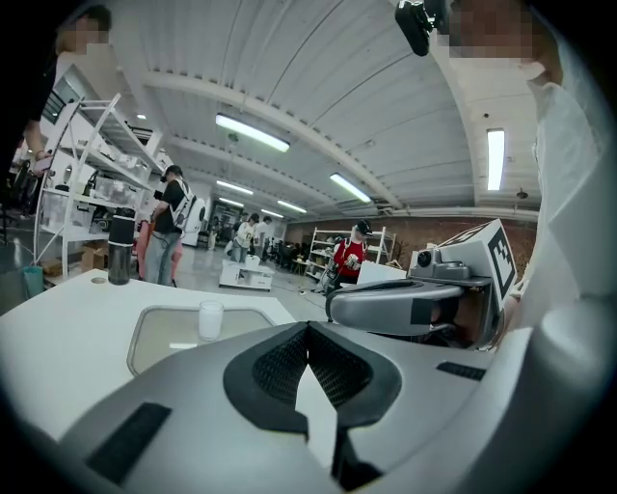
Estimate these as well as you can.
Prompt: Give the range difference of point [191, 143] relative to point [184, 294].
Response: About 214 centimeters

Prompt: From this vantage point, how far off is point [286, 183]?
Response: About 401 centimeters

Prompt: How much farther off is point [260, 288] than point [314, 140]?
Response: About 88 centimeters

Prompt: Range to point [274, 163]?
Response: About 336 centimeters

